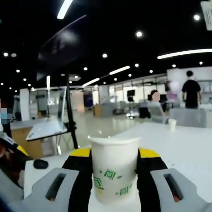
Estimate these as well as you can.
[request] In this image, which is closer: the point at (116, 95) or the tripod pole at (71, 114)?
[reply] Looks like the tripod pole at (71, 114).
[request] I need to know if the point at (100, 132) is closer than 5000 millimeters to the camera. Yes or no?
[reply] yes
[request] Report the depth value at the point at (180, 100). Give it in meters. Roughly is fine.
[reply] 2.49 meters or so.
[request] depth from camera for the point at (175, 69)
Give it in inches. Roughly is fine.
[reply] Its depth is about 161 inches.
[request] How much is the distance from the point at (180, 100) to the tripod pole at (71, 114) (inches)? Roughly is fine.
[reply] Close to 132 inches.
